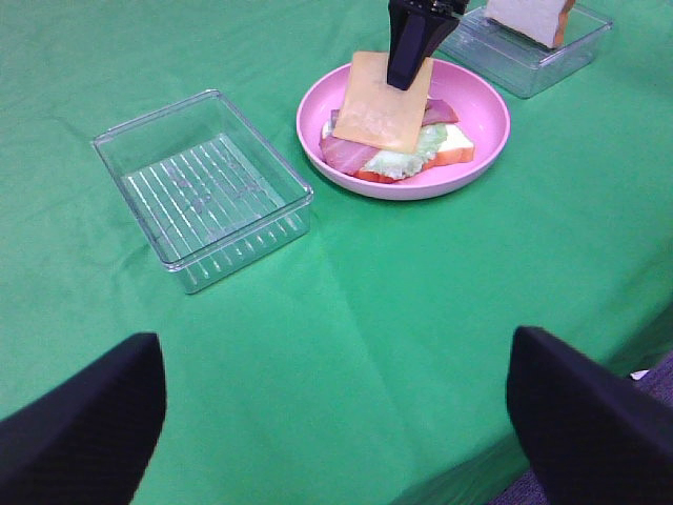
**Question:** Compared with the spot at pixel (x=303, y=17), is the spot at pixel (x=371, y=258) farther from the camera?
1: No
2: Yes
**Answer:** 1

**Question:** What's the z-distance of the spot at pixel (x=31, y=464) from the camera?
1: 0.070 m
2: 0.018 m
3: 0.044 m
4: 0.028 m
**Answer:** 1

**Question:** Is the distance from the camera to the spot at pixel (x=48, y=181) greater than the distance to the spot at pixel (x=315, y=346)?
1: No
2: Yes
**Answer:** 2

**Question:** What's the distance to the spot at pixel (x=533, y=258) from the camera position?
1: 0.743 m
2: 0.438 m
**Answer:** 2

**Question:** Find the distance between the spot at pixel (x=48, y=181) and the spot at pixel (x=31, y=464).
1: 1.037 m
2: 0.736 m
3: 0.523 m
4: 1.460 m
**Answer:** 3

